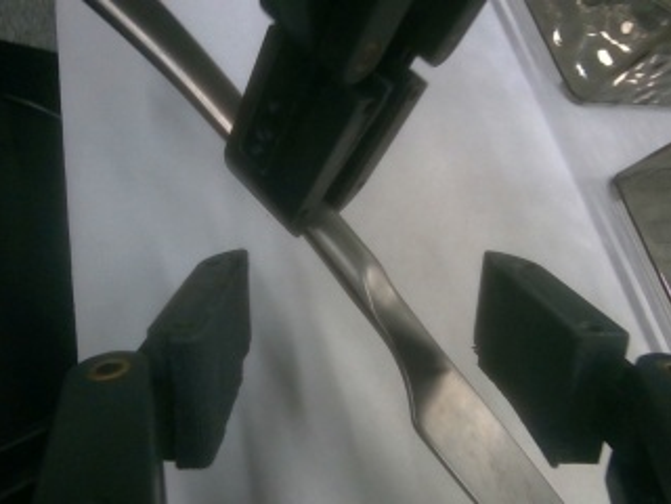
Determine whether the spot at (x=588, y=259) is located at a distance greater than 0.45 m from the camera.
no
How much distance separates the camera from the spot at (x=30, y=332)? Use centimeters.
15.8 cm
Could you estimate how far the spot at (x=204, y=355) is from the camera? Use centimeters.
6.5 cm
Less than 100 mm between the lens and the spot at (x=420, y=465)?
no
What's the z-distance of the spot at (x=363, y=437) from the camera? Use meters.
0.138 m
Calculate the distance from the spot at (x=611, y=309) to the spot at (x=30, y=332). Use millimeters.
235 mm
